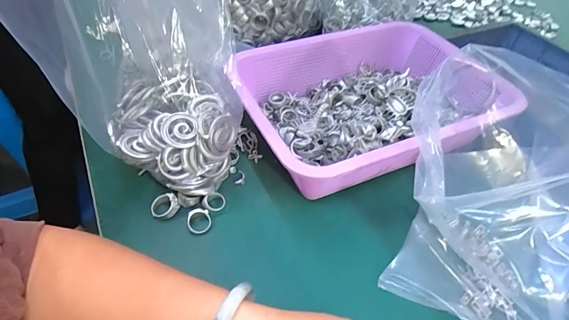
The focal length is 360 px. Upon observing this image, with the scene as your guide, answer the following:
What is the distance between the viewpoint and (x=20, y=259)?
0.816 ft

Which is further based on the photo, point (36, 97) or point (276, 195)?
point (36, 97)

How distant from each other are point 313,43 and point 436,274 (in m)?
0.31

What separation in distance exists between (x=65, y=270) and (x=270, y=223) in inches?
7.28

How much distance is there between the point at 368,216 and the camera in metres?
0.38

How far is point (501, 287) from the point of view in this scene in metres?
0.32

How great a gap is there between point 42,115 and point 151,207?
0.73 metres

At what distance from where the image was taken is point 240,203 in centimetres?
38.3

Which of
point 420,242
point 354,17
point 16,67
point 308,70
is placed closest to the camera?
point 420,242

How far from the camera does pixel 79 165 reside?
0.99m

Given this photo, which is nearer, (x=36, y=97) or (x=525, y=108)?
(x=525, y=108)

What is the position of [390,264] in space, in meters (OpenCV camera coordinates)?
(0.097, 0.097, 0.327)

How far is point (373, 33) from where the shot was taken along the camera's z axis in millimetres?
498

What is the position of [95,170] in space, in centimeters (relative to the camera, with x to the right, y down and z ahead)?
(-21.9, 1.2, 41.3)

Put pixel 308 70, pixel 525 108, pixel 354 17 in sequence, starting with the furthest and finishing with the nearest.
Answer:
pixel 354 17, pixel 308 70, pixel 525 108

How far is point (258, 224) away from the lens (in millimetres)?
369

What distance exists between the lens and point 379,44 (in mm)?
512

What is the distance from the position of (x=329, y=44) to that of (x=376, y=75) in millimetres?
82

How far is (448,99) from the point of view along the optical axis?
458 mm

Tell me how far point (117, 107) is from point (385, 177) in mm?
311

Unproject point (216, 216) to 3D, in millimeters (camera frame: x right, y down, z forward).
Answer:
(-71, 58, 368)

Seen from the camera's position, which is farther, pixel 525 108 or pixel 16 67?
pixel 16 67

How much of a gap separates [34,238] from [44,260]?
0.03m
